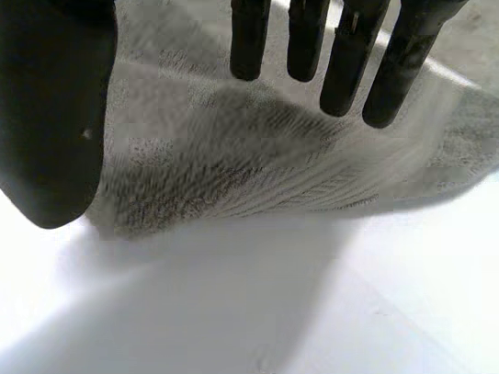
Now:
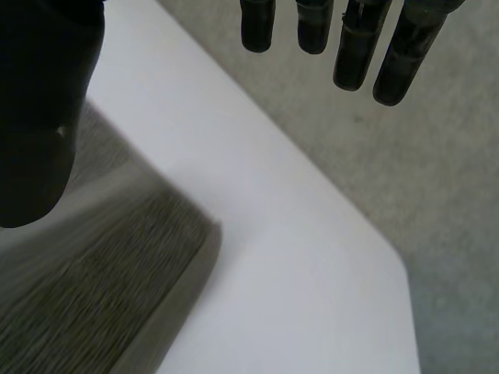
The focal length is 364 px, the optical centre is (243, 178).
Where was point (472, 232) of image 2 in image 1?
out of view
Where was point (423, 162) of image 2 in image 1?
out of view
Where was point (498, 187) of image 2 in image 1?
out of view
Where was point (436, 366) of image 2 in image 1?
out of view
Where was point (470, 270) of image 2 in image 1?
out of view
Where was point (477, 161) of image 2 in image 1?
out of view
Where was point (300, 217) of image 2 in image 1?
out of view
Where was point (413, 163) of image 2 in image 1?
out of view
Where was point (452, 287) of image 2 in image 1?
out of view
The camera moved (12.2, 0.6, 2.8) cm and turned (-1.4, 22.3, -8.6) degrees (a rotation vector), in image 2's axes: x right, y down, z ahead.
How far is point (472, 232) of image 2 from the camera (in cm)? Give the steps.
Match in image 1: out of view, so can't triangulate
Depth by eye: about 58.6 cm
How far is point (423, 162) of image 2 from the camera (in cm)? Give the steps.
Match in image 1: out of view, so can't triangulate
Depth by eye: about 57.8 cm
